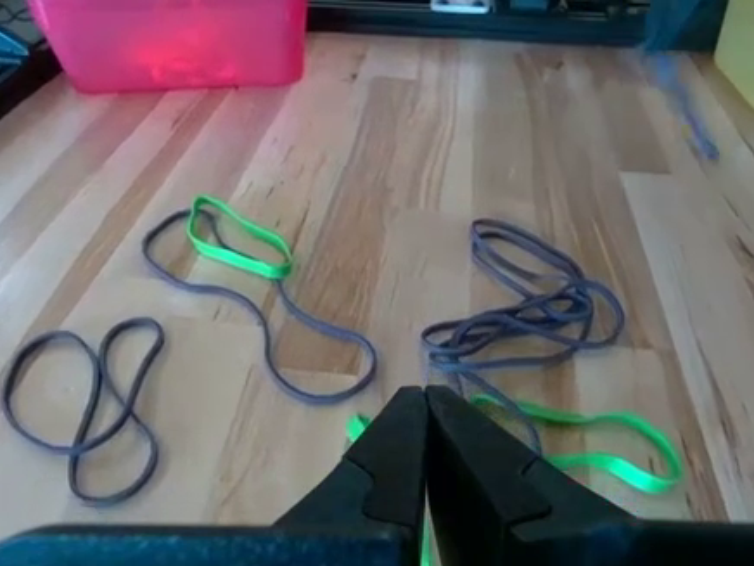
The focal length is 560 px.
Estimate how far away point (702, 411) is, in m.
0.215
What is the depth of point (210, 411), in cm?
21.3
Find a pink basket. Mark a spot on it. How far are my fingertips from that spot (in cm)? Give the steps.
Where the fingertips would meet: pixel (429, 414), depth ≈ 11.0 cm
Pink basket: pixel (128, 44), depth ≈ 37.7 cm
Forward = object depth - fingertip depth = 37.7 - 11.0 = 26.7 cm
Right of the fingertips ≈ -17.9 cm
Down from the fingertips ≈ -20.4 cm
Distance = √(forward² + right² + down²) = √(26.7² + (-17.9)² + (-20.4)²) = 38.1 cm
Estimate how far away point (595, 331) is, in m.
0.244
